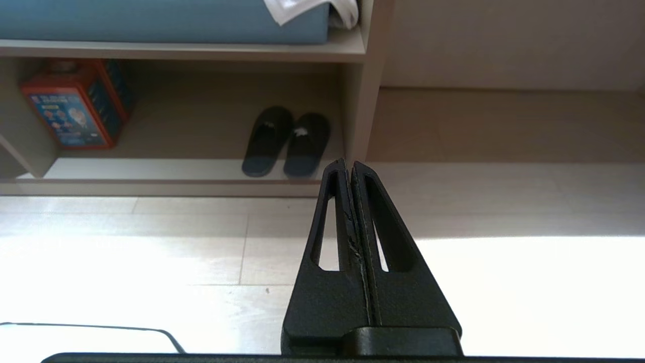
Prompt: depth from camera for the slippers at pixel 304,148
A. 337 centimetres
B. 174 centimetres
C. 90 centimetres
D. 46 centimetres
Response: C

Prompt: Tell me how far into the scene the shoe shelf at pixel 167,188 sits, measured from the camera.
A. 320 centimetres
B. 166 centimetres
C. 86 centimetres
Response: C

Prompt: Checking: how far is the shoe shelf at pixel 167,188 from the slippers at pixel 304,148?
A. 18 centimetres
B. 81 centimetres
C. 173 centimetres
D. 38 centimetres
Response: D

Prompt: Am I right that pixel 497,191 is closer to the camera than pixel 104,310, or not?
A. Yes
B. No
Response: B

